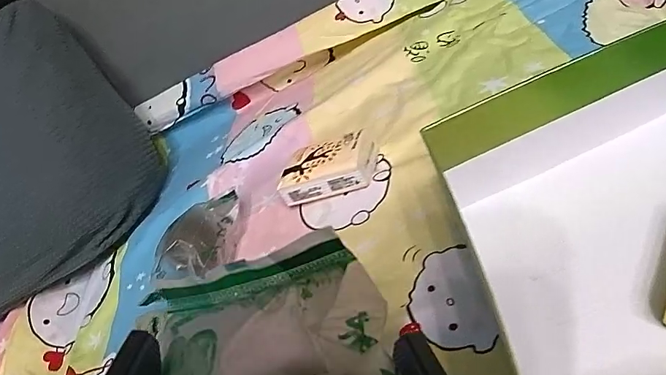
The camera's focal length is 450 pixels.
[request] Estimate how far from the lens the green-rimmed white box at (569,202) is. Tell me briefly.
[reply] Depth: 8.7 inches.
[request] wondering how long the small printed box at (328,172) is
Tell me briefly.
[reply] About 3.2 inches.
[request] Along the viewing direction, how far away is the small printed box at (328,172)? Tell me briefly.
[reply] I'd estimate 12.9 inches.
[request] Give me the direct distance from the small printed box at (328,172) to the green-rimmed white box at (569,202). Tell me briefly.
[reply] Estimated: 6.8 inches.
